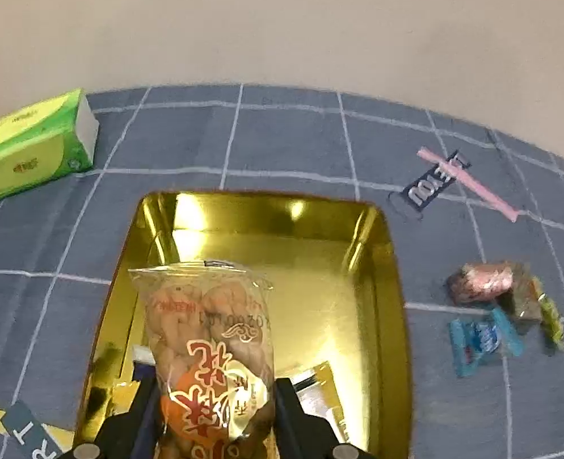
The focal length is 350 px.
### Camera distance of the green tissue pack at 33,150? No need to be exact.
27 cm

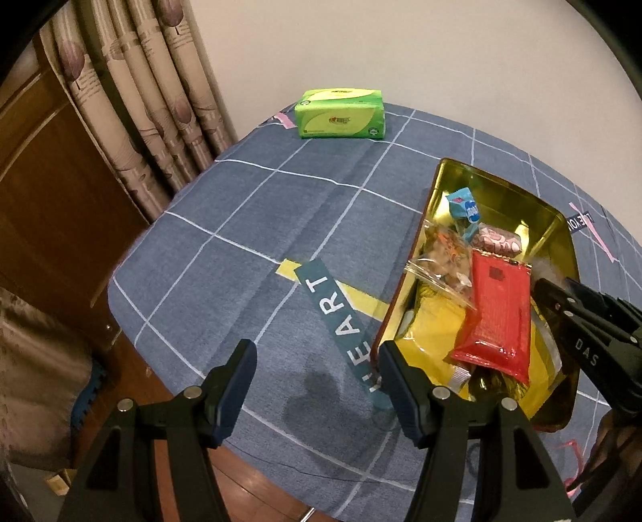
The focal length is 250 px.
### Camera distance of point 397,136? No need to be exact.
33 cm

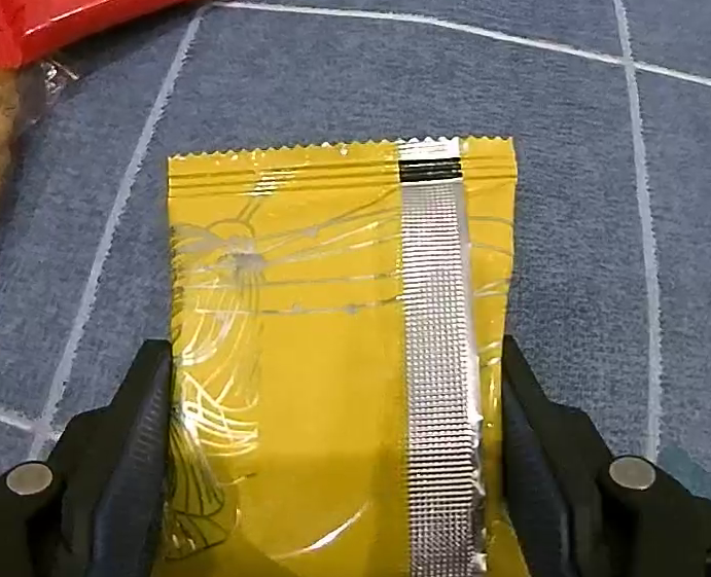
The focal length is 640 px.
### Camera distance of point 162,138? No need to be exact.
15 cm

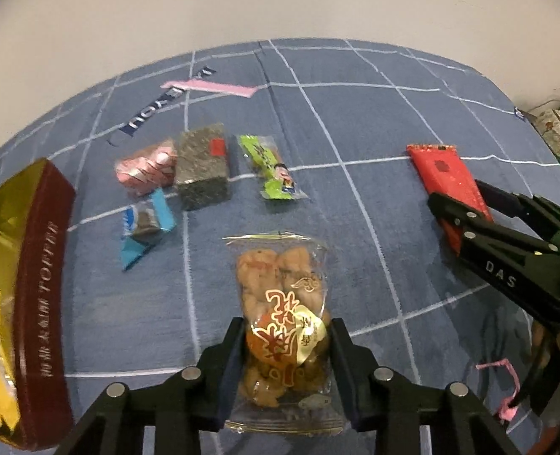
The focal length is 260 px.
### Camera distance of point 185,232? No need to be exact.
17 cm

